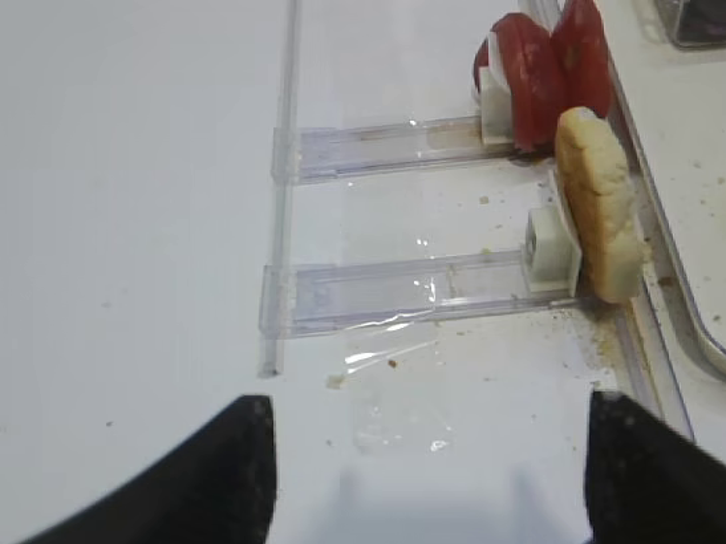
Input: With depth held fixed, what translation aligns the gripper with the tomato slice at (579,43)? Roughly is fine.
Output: Aligning the claw with the tomato slice at (579,43) in the tool frame takes 3 inches right and 3 inches up.
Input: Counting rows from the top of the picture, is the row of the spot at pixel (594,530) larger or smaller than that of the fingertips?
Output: The row number is larger for the spot at pixel (594,530).
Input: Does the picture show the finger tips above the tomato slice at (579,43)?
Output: No.
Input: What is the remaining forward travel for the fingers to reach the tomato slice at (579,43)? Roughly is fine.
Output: The remaining forward travel before the fingers are even with the tomato slice at (579,43) is 10 inches.
